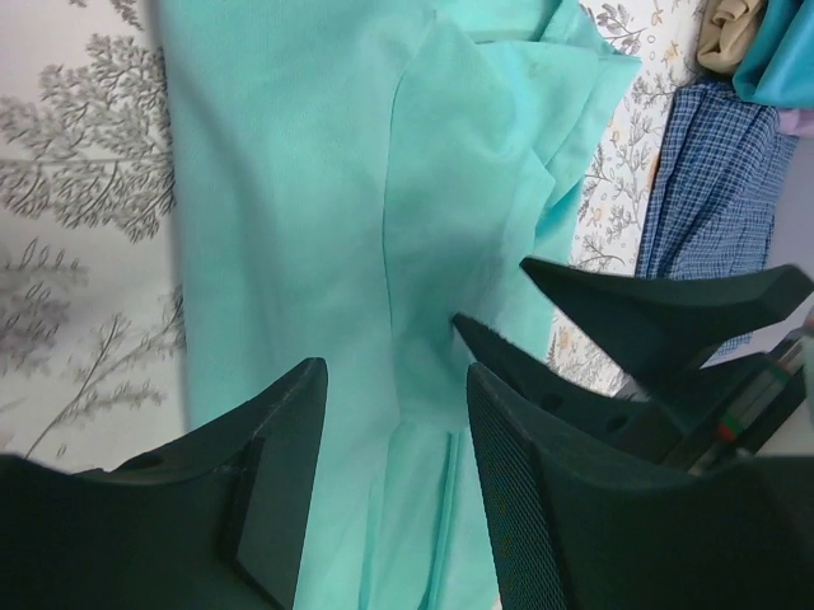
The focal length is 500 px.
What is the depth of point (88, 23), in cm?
13.9
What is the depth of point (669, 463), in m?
0.14
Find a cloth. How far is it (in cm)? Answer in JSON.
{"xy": [730, 24], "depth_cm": 36.4}
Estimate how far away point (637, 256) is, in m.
0.43
